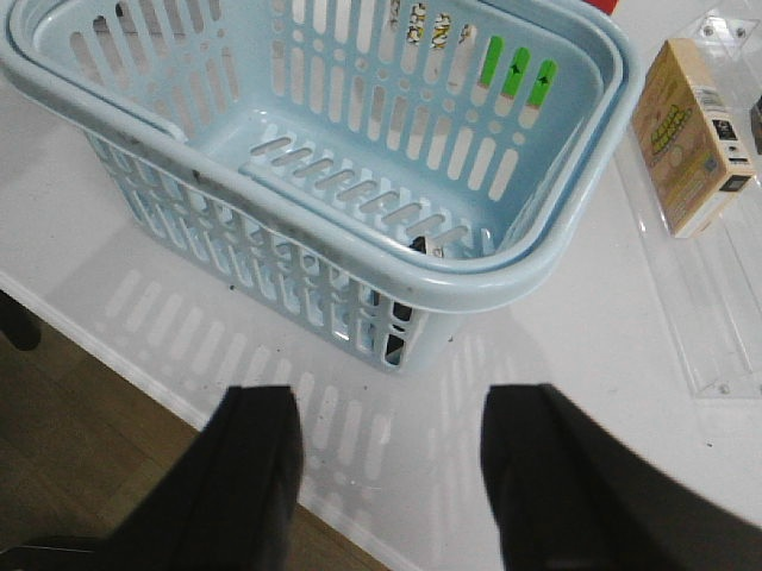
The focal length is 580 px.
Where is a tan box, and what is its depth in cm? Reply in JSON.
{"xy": [694, 154], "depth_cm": 46.8}
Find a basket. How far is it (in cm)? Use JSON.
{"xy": [379, 165], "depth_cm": 50.2}
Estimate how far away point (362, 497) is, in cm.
36.9
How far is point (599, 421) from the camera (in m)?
0.41
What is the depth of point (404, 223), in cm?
47.7
